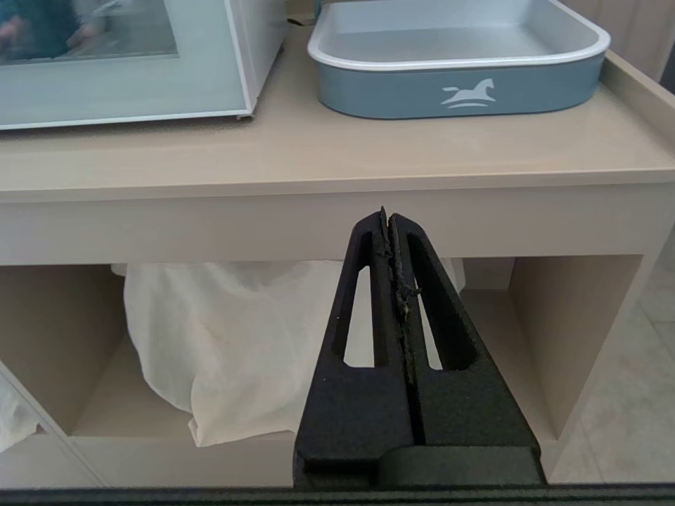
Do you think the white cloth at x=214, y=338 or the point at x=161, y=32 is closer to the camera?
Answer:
The point at x=161, y=32 sits closer.
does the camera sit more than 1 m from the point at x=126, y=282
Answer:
No
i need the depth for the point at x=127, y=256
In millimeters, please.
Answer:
Maybe 496 mm.
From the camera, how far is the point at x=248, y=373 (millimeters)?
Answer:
The depth is 730 mm.
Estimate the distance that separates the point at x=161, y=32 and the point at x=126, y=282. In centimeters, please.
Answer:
Just about 36 cm.
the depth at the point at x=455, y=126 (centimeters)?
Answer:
I'd estimate 48 cm.
